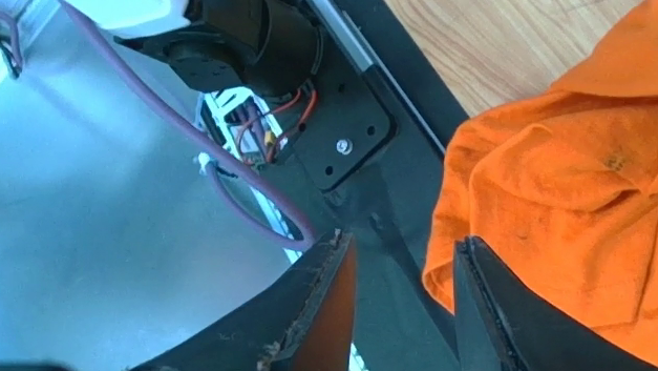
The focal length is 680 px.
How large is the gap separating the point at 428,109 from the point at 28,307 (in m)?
0.420

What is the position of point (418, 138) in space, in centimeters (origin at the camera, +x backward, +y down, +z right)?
(-42.9, -3.0, 5.8)

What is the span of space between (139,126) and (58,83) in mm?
129

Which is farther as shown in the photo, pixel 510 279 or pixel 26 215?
pixel 26 215

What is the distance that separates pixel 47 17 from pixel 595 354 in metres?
0.704

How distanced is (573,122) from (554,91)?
2.7 cm

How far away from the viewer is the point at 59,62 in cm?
66.5

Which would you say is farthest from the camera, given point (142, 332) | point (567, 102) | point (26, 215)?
point (26, 215)

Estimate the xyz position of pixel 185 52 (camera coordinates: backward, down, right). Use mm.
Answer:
(-380, -73, -77)

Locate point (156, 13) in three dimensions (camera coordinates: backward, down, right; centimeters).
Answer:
(-34.4, -8.6, -8.4)

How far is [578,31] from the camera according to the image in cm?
37.7

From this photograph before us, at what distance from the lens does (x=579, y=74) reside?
0.336m

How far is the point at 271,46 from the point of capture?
42.5 centimetres

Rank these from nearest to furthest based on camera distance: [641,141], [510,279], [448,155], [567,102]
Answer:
1. [510,279]
2. [641,141]
3. [567,102]
4. [448,155]

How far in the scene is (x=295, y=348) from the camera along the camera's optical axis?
87mm

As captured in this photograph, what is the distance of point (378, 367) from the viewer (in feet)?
1.378

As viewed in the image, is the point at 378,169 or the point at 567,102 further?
the point at 378,169

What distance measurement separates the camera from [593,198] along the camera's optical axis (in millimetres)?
331

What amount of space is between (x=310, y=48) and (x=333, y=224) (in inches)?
4.64

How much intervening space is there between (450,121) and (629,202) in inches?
5.06

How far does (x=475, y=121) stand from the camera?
14.81 inches

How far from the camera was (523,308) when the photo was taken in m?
0.097

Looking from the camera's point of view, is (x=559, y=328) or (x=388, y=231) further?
(x=388, y=231)
